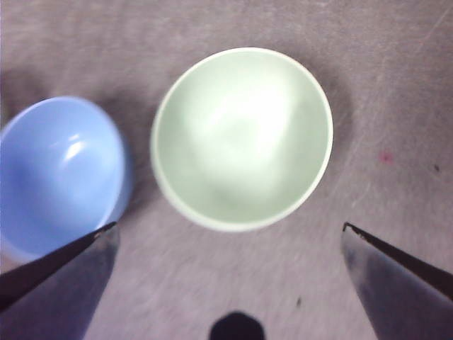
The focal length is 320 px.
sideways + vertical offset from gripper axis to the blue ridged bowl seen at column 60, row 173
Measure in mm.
left by 174 mm; down by 50 mm

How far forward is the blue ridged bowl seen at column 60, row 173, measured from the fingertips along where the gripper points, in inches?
approx. 7.4 in

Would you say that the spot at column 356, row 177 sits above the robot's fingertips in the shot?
yes

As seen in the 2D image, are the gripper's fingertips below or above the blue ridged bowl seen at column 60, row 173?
below

